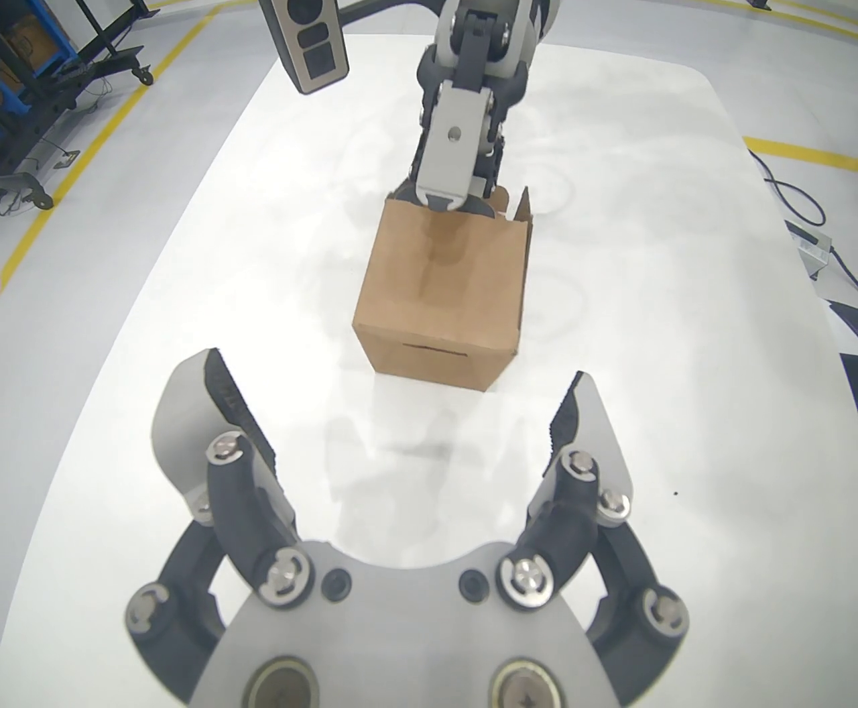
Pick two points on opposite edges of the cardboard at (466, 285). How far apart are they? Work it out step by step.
Actual size ≈ 8.4 cm
Edges: (365, 274), (524, 292)
Apparent size = √((524 - 365)² + (292 - 274)²) = 160 px
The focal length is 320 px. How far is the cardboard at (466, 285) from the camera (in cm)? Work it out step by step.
Depth = focal length · actual size / apparent size = 320 · 8.4 / 160 = 16.8 cm
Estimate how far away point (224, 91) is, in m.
1.549
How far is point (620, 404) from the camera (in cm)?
21.8
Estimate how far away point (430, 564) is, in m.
0.180
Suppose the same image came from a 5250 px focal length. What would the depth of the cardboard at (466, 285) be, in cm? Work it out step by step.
Depth = focal length · actual size / apparent size = 5250 · 8.4 / 160 = 275.6 cm
